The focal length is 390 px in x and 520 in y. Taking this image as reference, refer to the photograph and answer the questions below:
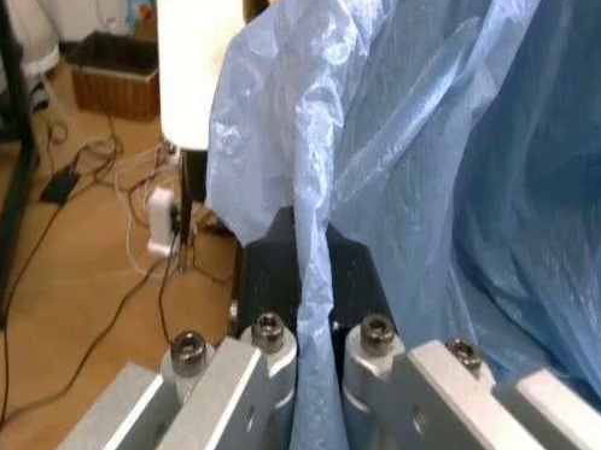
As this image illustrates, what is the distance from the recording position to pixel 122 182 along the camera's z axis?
4.990ft

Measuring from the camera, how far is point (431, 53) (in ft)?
0.44

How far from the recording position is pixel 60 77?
202.8 centimetres

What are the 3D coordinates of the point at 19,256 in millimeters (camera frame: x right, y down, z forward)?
(-916, 77, 1192)

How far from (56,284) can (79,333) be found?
18.6cm

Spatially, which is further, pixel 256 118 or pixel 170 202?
pixel 170 202

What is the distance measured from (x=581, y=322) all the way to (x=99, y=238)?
4.556 ft

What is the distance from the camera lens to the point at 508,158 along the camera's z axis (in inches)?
7.28

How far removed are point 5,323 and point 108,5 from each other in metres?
1.73

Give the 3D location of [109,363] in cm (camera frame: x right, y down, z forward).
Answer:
(-51.4, 28.0, 100.4)

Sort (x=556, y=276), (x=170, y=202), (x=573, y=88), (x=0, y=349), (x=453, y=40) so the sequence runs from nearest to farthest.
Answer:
1. (x=453, y=40)
2. (x=573, y=88)
3. (x=556, y=276)
4. (x=0, y=349)
5. (x=170, y=202)

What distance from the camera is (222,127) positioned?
14.6cm

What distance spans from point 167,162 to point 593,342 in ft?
5.39

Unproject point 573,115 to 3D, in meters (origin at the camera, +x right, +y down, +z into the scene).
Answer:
(0.110, -0.033, 0.167)

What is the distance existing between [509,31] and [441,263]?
0.07m

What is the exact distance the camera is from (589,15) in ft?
0.51

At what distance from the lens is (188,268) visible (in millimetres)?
1278

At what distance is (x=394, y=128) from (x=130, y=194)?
152.0 cm

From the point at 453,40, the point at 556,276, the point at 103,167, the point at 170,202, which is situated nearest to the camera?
the point at 453,40

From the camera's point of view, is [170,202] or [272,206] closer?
[272,206]

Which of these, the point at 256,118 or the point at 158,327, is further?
the point at 158,327

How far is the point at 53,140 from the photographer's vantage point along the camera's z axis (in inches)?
64.71

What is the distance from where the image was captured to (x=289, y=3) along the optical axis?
12.9 centimetres
